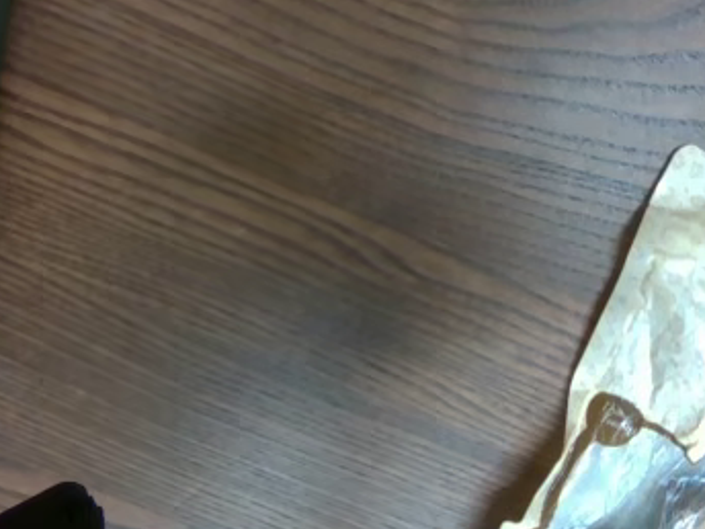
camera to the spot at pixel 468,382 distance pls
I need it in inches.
10.7 inches

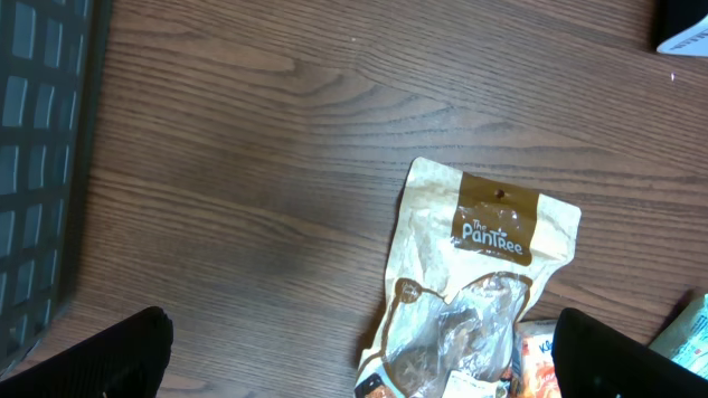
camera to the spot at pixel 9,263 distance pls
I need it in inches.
8.1 inches

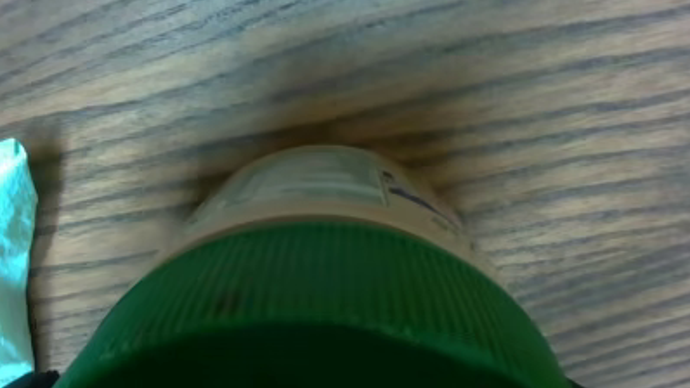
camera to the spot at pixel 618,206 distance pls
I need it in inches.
5.2 inches

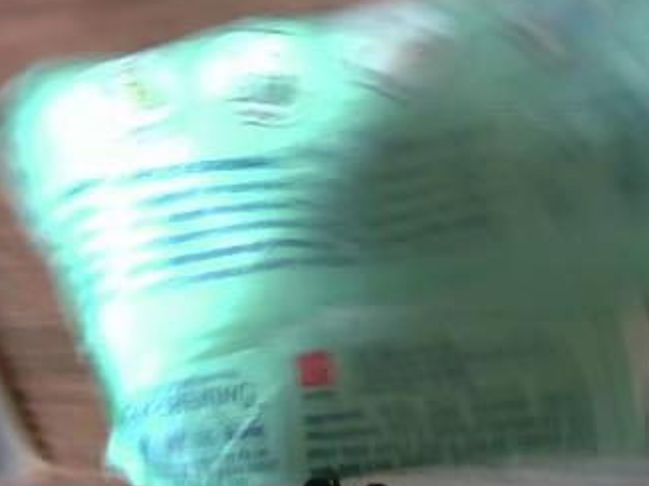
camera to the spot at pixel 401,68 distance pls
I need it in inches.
4.0 inches

